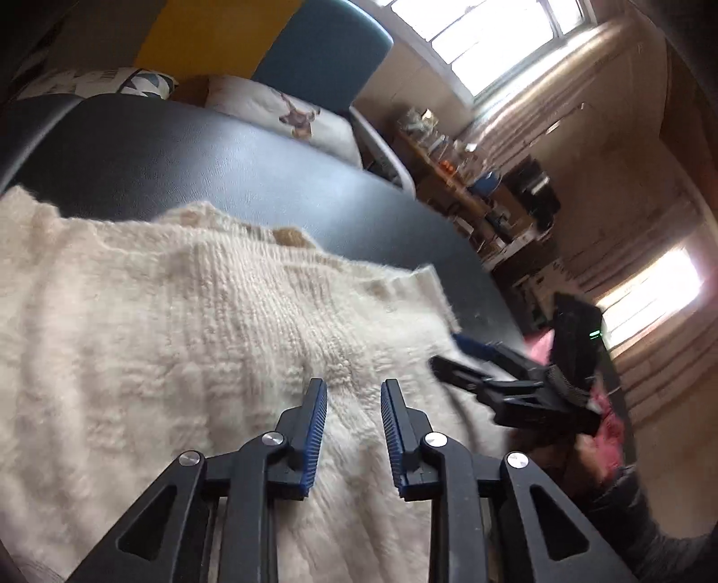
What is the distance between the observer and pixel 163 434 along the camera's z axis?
87 millimetres

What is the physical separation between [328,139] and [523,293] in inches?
105.40

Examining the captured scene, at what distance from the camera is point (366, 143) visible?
0.783 meters

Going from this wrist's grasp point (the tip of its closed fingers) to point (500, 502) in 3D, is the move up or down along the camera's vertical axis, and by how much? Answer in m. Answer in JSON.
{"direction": "down", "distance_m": 0.021}

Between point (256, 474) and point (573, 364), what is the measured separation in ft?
0.680

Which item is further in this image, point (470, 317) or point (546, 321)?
point (546, 321)

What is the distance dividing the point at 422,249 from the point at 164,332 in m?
0.438

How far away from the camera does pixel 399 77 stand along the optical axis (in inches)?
37.93

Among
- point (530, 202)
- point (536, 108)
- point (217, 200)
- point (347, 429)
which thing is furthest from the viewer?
point (530, 202)

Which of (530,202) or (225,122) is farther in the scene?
(530,202)

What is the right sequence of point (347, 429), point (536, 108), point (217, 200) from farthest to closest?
point (536, 108), point (217, 200), point (347, 429)

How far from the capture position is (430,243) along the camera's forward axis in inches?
20.20

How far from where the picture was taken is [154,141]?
19.4 centimetres

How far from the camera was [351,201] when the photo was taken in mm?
388

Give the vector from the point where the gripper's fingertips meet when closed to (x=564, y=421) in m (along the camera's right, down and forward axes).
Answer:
(0.155, 0.045, 0.015)

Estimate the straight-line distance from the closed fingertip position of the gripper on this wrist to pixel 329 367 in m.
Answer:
0.032

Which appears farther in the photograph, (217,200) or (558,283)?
(558,283)

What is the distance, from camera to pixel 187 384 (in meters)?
0.103

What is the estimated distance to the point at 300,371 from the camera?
14.3 centimetres

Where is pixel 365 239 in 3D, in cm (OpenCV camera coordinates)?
(1.8, -9.6, 35.5)

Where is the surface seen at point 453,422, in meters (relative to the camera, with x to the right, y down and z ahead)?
(0.082, 0.089, 0.202)

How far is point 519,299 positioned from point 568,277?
2.220ft

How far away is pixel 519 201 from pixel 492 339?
2345mm

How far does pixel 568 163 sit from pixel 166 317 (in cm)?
318.2

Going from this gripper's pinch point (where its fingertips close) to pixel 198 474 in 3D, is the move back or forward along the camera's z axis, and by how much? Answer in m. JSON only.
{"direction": "back", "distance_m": 0.072}

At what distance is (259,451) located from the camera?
0.071 meters

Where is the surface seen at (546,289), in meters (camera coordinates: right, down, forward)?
(2.127, -0.254, 2.490)
